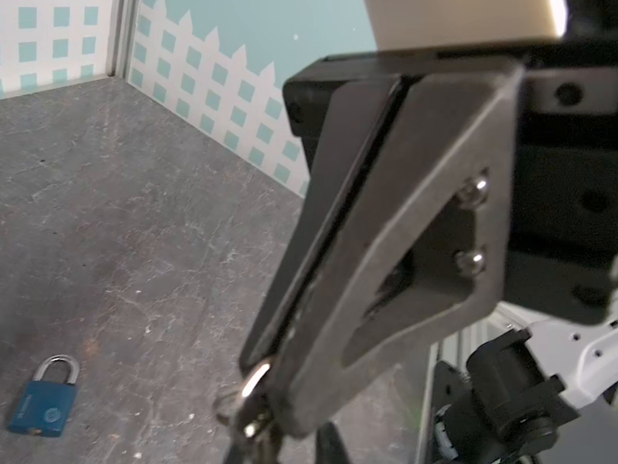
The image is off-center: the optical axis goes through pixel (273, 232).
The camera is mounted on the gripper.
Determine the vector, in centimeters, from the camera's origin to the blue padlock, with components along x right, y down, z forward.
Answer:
(-18.7, 13.5, 30.4)
